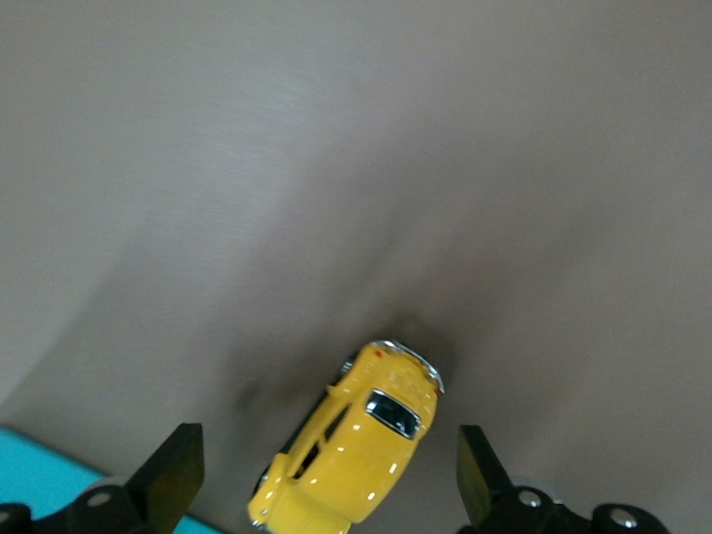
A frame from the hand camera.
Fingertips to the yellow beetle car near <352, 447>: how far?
Roughly 11 mm.

